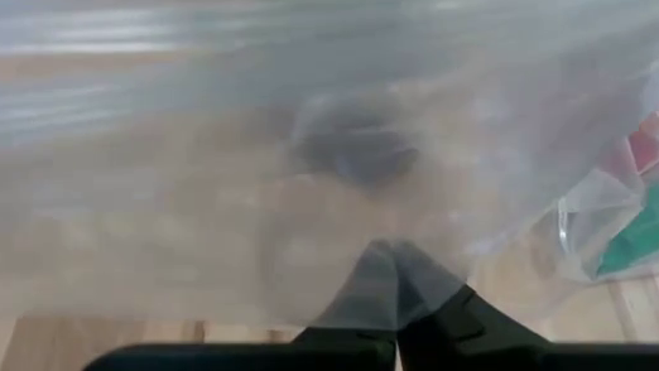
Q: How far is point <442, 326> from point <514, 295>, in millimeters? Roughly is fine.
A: 209
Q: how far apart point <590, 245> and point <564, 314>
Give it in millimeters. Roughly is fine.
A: 50
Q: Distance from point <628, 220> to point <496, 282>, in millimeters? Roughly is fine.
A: 91
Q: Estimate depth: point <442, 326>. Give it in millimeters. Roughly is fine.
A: 63
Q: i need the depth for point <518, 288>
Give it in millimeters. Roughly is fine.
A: 246
